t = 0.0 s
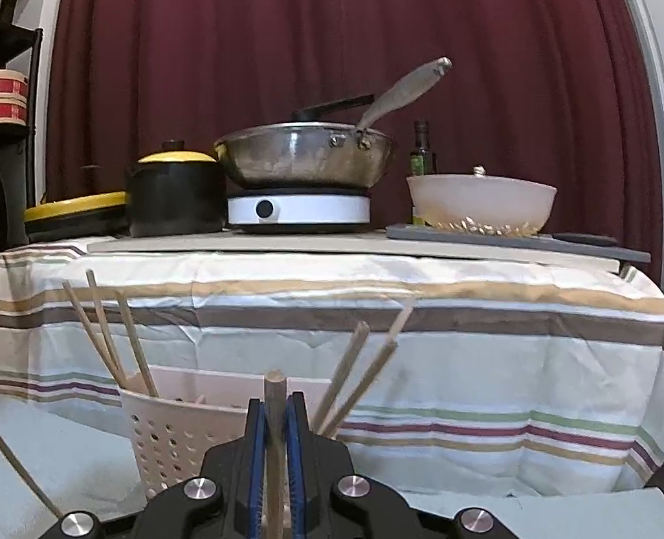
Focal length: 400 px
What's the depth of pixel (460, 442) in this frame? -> 448 millimeters
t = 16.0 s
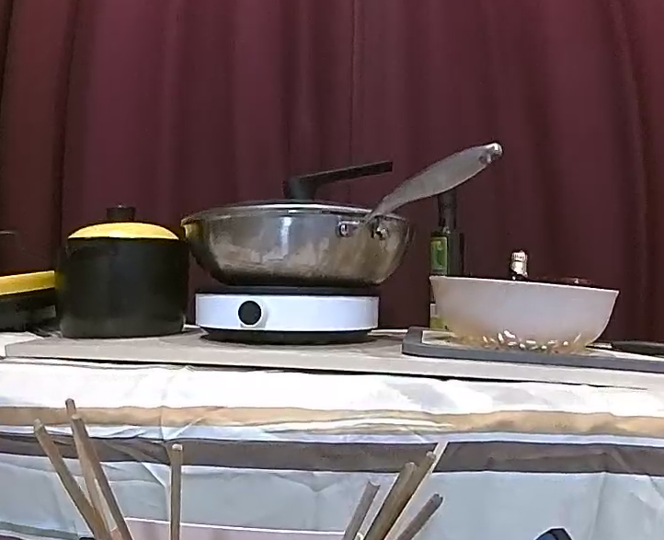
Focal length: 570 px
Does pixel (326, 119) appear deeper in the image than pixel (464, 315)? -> Yes
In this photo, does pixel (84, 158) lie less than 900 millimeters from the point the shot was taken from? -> No
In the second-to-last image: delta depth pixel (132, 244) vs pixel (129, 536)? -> 578 millimeters
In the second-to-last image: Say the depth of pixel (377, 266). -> 495 millimeters
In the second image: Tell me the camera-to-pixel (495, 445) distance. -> 501 millimeters
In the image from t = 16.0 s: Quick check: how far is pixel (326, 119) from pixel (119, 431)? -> 772 millimeters
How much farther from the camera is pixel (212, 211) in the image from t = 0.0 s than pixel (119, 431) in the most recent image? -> 206 millimeters
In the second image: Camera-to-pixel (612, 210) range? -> 1006 millimeters
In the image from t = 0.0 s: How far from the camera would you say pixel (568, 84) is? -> 802 millimeters
